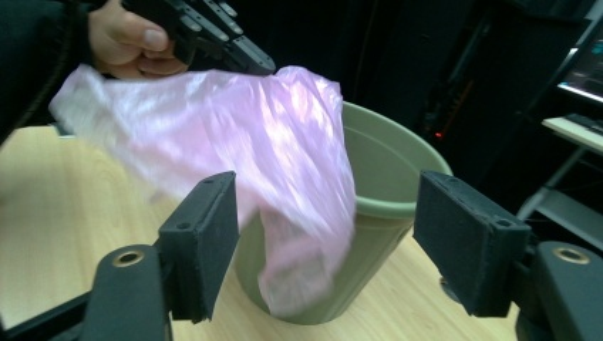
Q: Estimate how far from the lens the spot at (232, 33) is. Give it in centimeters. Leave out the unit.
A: 26.0
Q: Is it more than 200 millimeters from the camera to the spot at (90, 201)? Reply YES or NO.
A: YES
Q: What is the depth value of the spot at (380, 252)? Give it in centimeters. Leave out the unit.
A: 27.8
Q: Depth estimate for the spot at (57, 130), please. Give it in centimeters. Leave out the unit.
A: 50.7
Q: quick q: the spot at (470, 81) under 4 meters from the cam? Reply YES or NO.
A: YES
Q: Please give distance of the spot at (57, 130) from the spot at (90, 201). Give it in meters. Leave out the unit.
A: 0.189
